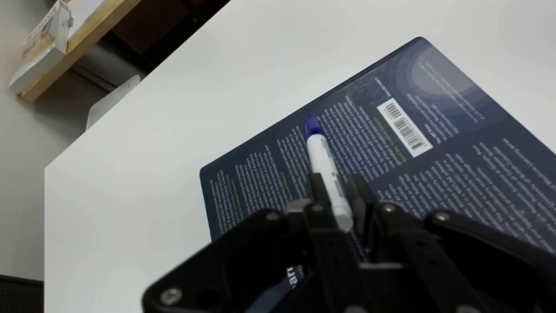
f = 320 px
**Question:** What is the depth separation between the blue cap @ (313, 125) and pixel (99, 263), the farther of the two? Round it.
**Answer:** 15 cm

**Question:** Say which is nearer to the lens: the dark blue book @ (434, 182) or pixel (326, 222).
**Answer:** Pixel (326, 222)

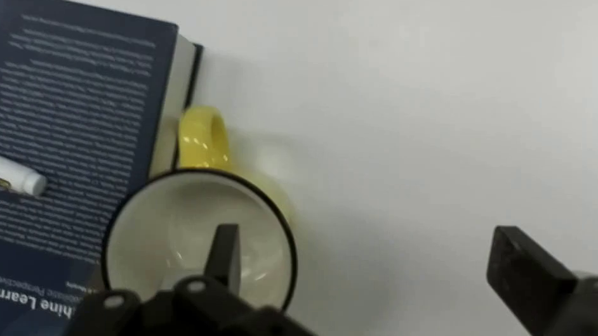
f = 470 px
**Question:** Say which is nearer to the lens: pixel (19, 248) or pixel (303, 317).
**Answer:** Pixel (19, 248)

